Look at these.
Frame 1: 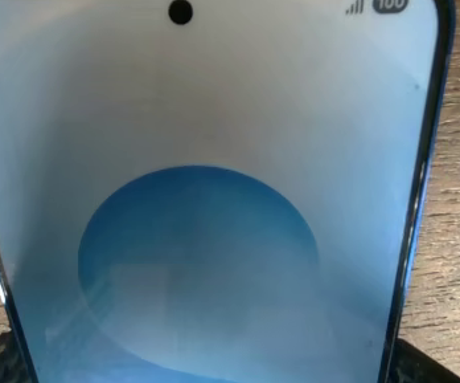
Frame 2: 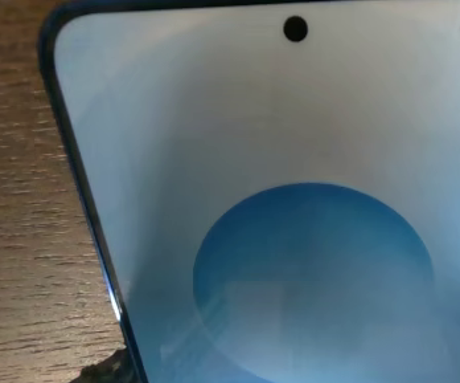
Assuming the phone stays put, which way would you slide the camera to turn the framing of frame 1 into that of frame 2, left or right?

Left

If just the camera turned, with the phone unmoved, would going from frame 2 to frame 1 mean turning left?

No

